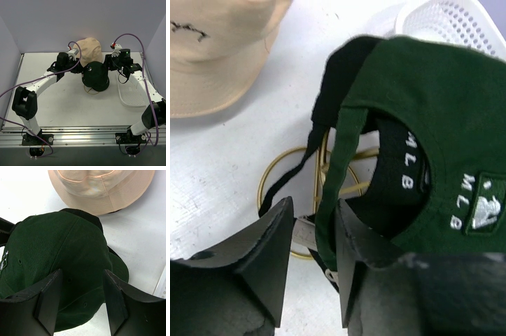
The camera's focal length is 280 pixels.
1. From this vantage point, how far off is the black cap located at (339, 70)?
6.8 inches.
2. From this vantage point, how far off is the surface at (385, 150)?
5.8 inches.
3. From this vantage point, how far off is the surface at (451, 181)?
5.3 inches.
4. From this vantage point, how far off is the surface at (224, 199)?
11.9 inches.
5. From this vantage point, how far off is the surface at (244, 117)?
13.1 inches.
6. From this vantage point, how far off is the surface at (171, 166)?
11.1 inches.
